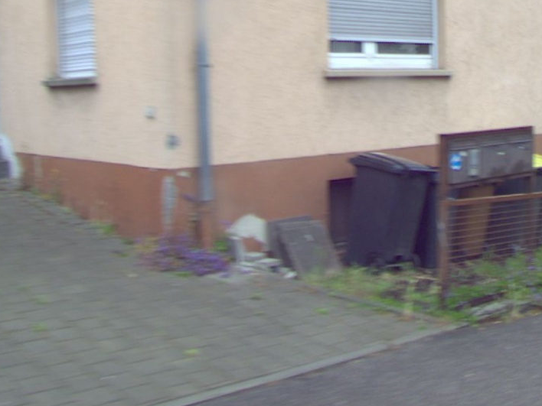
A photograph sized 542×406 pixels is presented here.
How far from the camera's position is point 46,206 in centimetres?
781

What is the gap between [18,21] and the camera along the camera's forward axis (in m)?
8.66

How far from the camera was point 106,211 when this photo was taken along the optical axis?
728 cm

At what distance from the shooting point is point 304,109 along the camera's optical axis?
7057 mm

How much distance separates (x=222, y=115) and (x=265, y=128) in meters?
0.47

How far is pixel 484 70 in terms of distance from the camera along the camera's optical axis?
8709mm

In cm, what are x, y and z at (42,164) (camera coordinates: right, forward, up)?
(-249, 843, 42)

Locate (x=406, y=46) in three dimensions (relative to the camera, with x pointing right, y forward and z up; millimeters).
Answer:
(1487, 8221, 1659)

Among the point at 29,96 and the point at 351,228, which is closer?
the point at 351,228

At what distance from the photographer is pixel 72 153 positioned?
779cm

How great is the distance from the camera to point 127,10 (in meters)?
6.59

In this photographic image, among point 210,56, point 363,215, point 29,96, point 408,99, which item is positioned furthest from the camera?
point 29,96

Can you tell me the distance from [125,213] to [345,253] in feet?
7.03

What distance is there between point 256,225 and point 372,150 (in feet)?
4.61

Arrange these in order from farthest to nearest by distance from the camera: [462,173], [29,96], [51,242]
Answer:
[29,96]
[51,242]
[462,173]

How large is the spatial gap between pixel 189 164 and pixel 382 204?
183cm

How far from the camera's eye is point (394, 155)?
697cm

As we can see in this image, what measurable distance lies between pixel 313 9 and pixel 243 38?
34.6 inches

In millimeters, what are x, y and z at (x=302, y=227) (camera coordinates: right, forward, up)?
(289, 6854, -209)

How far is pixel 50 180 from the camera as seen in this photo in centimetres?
827

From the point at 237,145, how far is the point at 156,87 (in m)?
0.85

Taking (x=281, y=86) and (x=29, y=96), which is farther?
(x=29, y=96)
